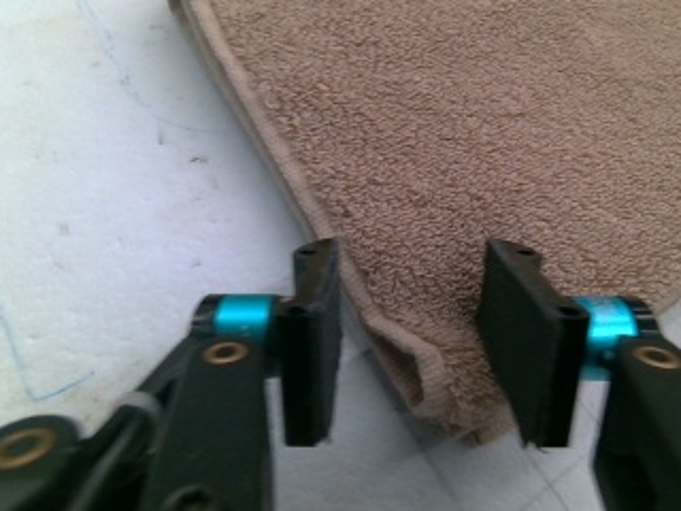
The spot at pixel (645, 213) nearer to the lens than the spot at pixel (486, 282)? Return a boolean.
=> false
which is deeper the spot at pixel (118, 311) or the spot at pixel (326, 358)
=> the spot at pixel (118, 311)
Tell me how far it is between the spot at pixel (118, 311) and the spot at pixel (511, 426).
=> 98 millimetres
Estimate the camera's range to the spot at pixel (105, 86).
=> 156 millimetres
